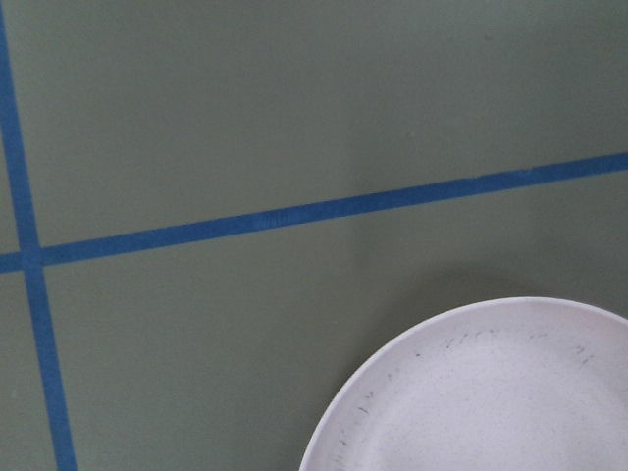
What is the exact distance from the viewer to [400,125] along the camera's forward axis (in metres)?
0.25

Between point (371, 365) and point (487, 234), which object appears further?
point (487, 234)

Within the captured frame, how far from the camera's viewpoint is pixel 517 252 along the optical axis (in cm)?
25.3

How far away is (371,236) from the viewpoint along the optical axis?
249 millimetres

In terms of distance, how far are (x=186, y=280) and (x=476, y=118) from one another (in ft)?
0.59

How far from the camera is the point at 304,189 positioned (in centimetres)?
24.7

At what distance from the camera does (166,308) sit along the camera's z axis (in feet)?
0.80

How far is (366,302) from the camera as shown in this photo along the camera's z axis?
249 mm

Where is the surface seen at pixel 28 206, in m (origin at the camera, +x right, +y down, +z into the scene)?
(-0.150, -0.016, 0.239)

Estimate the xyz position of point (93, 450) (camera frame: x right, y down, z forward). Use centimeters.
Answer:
(-11.7, 11.4, 24.2)

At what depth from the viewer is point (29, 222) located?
23.9cm

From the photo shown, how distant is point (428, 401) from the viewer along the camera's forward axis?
24.0 centimetres

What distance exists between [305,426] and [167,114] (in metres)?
0.18

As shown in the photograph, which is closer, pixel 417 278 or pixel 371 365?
pixel 371 365

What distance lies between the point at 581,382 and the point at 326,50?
0.23 metres

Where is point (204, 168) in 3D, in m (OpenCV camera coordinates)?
(-0.059, -0.037, 0.244)

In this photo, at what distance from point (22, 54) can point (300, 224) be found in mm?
173

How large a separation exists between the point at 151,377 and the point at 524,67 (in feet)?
0.87

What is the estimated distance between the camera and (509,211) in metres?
0.25

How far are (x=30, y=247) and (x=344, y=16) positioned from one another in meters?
0.21
